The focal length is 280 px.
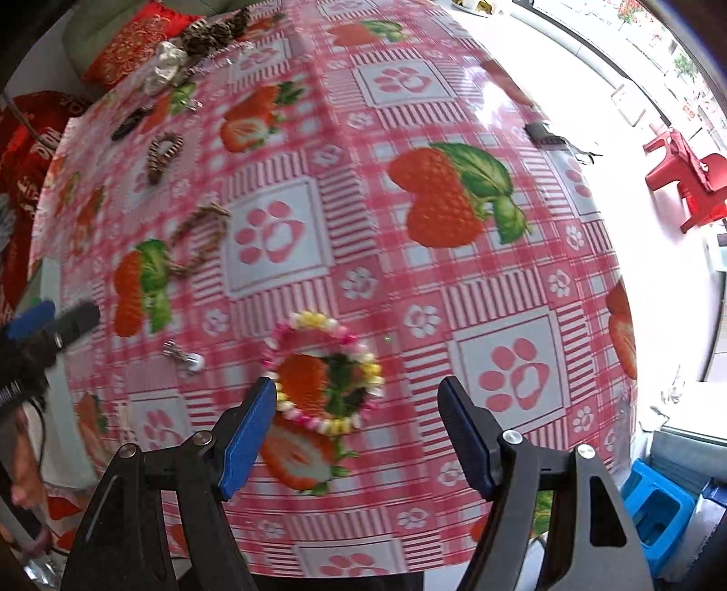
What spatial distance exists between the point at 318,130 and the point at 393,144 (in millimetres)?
58

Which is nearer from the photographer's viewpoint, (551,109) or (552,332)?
(552,332)

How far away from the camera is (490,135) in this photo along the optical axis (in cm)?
16.3

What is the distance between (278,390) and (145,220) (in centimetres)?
19.6

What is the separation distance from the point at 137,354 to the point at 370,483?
0.199 m

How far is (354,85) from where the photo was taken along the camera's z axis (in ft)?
0.594

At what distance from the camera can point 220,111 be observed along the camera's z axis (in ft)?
0.645

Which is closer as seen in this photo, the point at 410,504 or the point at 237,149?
the point at 410,504

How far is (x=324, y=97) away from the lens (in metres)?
0.181

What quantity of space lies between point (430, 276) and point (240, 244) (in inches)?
4.83

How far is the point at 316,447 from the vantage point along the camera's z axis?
15.0 cm

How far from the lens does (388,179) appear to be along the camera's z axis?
0.165 metres

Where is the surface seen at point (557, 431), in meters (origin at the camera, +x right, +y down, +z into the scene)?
(0.130, 0.078, 0.134)

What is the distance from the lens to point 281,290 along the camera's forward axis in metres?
0.164

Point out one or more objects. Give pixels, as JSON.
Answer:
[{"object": "round bracelet", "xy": [325, 373]}]

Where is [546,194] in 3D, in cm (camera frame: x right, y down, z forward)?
(13.7, -8.3, 15.4)

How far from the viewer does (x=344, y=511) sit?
0.143 meters

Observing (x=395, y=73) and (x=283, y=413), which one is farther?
(x=395, y=73)
